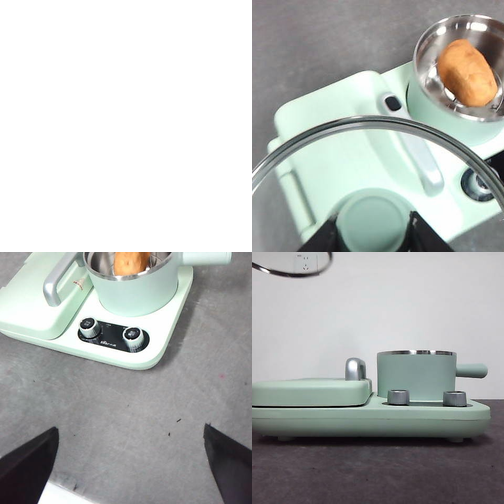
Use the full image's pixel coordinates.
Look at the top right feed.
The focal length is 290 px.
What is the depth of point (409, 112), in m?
0.426
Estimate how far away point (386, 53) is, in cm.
54.0
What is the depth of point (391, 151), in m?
0.374
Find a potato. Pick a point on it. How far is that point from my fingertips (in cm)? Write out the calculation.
Where the fingertips would meet: at (376, 223), depth ≈ 12.3 cm
Potato: at (466, 71), depth ≈ 35.9 cm
Ahead = object depth - fingertip depth = 35.9 - 12.3 = 23.6 cm
Right of the fingertips ≈ 11.3 cm
Down from the fingertips ≈ -13.1 cm
Total distance = √(ahead² + right² + down²) = √(23.6² + 11.3² + (-13.1)²) = 29.3 cm
